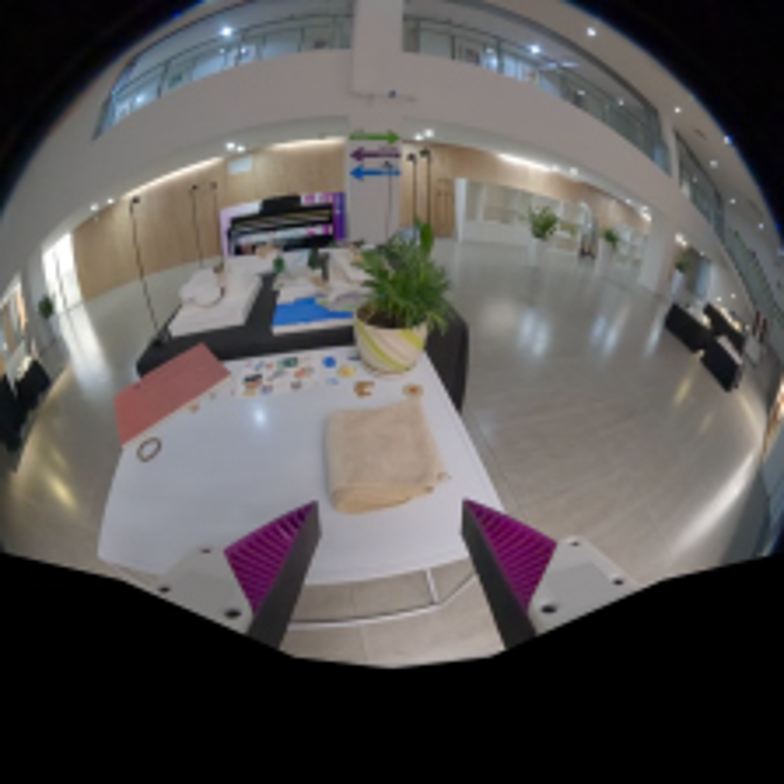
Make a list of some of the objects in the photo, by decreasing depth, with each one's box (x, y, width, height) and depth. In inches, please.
- green potted plant: [595, 228, 25, 45], 172.0 in
- green potted plant: [528, 206, 32, 60], 159.5 in
- blue cloth: [273, 298, 81, 31], 40.3 in
- red rectangular mat: [116, 343, 115, 101], 27.5 in
- green potted plant: [354, 220, 98, 154], 24.2 in
- beige folded towel: [326, 399, 122, 115], 21.1 in

